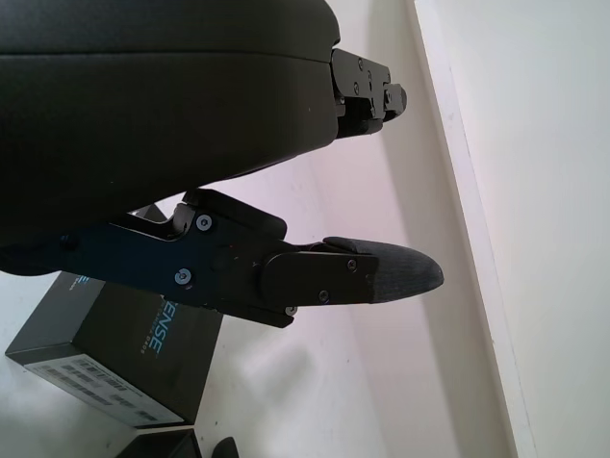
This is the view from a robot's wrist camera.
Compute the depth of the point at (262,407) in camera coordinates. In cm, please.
approx. 32.1 centimetres
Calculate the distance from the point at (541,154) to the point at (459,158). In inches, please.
approx. 4.4 inches
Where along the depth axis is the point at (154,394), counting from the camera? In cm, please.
approx. 16.7 centimetres
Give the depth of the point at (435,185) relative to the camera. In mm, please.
approx. 474 millimetres
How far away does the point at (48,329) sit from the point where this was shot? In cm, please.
approx. 14.6 centimetres
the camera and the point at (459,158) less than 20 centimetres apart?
no
